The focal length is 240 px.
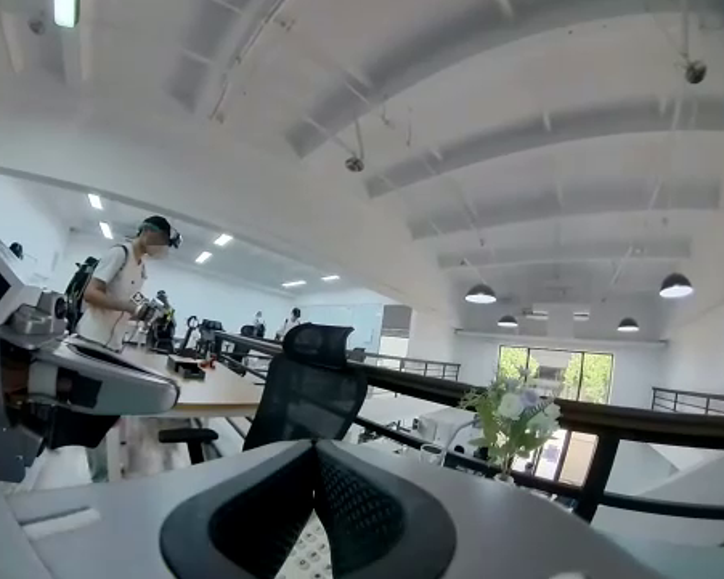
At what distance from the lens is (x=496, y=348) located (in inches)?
222.59

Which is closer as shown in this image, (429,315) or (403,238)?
(403,238)

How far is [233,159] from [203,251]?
3172mm

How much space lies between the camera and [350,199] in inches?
159.38

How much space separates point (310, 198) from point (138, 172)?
2.270 metres

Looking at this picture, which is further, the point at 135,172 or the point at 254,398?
the point at 135,172

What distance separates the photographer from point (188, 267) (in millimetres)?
4686

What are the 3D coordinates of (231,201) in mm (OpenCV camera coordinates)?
(-1538, -1131, 2656)

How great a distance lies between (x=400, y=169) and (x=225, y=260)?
421.7 centimetres

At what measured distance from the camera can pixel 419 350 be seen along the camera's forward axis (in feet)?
17.976

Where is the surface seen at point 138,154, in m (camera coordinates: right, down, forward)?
(-2.339, -1.620, 1.857)

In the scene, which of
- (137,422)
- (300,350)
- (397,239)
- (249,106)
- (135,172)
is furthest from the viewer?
(397,239)

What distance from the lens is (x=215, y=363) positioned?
168.4 centimetres

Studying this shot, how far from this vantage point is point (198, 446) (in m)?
0.692

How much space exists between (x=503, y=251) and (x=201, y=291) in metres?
6.430

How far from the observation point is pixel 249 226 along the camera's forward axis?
281.8 cm

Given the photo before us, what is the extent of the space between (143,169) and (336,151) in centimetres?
238.4

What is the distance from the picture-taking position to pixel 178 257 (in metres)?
4.570

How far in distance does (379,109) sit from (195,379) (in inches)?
119.09

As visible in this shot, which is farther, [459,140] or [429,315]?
[429,315]

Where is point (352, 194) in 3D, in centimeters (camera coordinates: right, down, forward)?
(-12.8, -157.3, 399.5)

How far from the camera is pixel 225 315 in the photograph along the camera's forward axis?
4.948 metres

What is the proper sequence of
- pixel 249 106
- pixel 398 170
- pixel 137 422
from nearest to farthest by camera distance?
pixel 137 422, pixel 249 106, pixel 398 170
